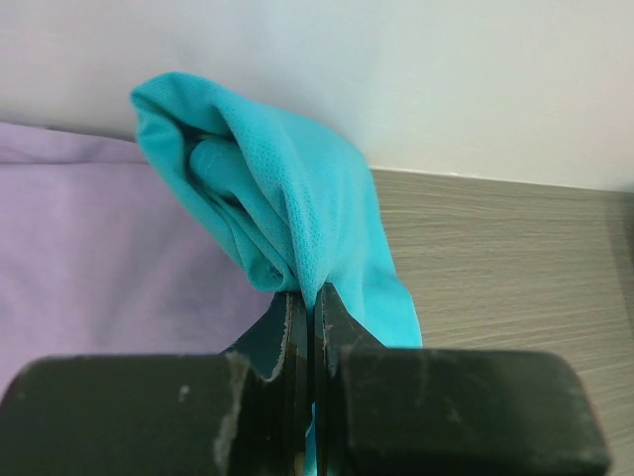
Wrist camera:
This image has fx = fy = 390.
Prompt: For this image, determine the depth of the point at (422,269). (in centimeters)
Response: 34.6 centimeters

Prompt: I'm trying to figure out if the point at (551,117) or the point at (436,321) is closer to the camera. Which?
Response: the point at (551,117)

Prompt: Find the depth of the point at (157,358). (in centimeters)
Response: 3.4 centimeters

Prompt: Camera-to-point at (504,322) range (centimeters)?
Response: 36.3 centimeters

